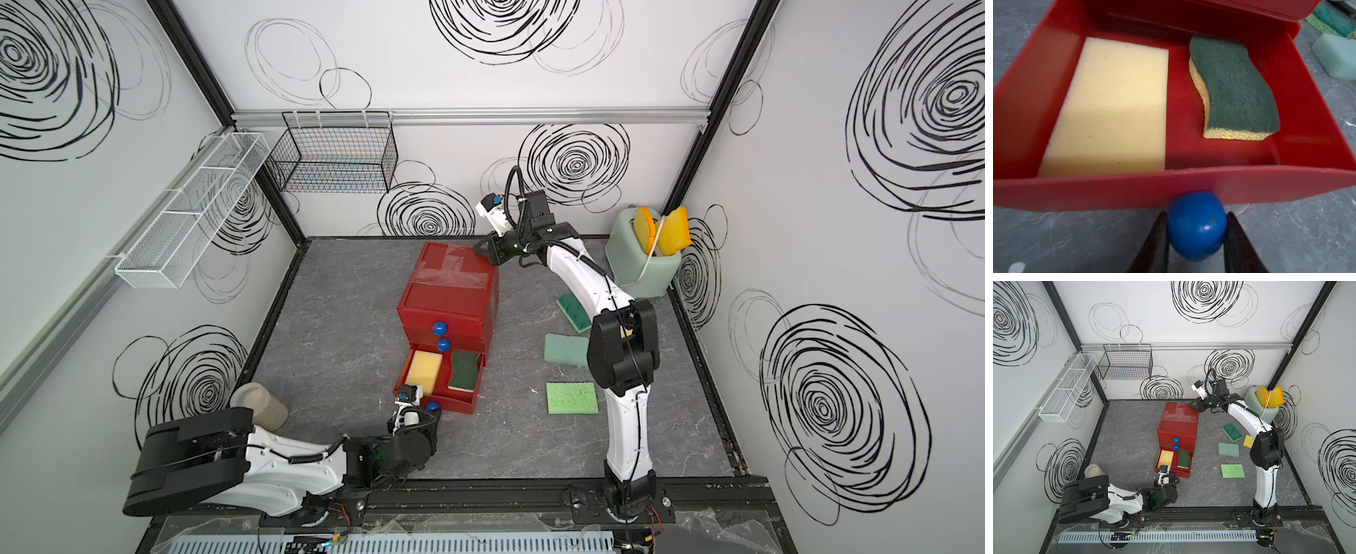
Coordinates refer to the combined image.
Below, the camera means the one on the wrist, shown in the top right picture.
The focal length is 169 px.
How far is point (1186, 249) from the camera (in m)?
0.067
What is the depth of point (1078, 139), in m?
0.107
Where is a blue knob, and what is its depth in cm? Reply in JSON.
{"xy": [1195, 231], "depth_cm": 7.0}
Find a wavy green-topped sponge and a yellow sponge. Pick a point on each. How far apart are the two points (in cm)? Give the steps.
Wavy green-topped sponge: pixel (1235, 86), depth ~ 16.2 cm
Yellow sponge: pixel (1109, 107), depth ~ 12.1 cm
Offset across the image ~ 10.2 cm
Depth offset = 16.2 - 12.1 = 4.1 cm
Total distance = sqrt(offset across the image**2 + depth offset**2) = sqrt(10.2**2 + 4.1**2) = 11.0 cm
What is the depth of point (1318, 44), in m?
0.281
